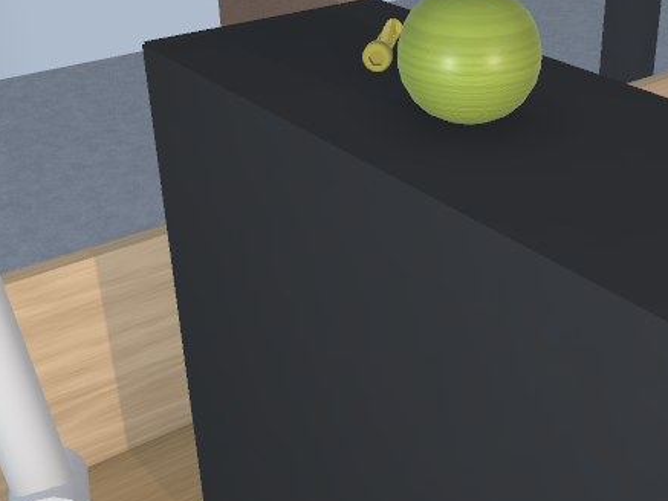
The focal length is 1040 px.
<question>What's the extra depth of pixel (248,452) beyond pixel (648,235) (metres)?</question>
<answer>Approximately 0.347 m.</answer>
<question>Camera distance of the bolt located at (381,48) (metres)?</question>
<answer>Approximately 0.661 m.</answer>
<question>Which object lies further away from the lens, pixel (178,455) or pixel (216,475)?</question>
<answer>Pixel (178,455).</answer>
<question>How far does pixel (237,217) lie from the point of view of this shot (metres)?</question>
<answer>Approximately 0.691 m.</answer>
